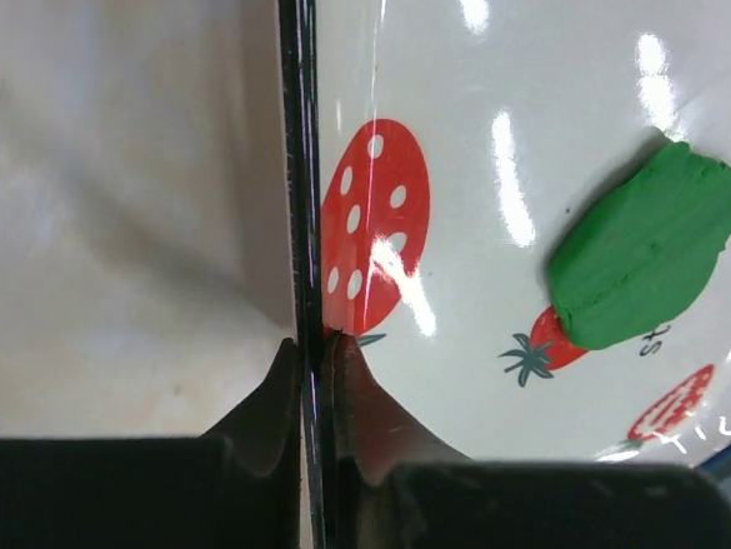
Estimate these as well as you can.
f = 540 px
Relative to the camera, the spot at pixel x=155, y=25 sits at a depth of 95 mm.
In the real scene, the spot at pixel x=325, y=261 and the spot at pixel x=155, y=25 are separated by 68 mm, point to point.
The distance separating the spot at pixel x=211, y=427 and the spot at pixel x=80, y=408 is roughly 82 mm.
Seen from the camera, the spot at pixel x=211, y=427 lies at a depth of 84 mm.
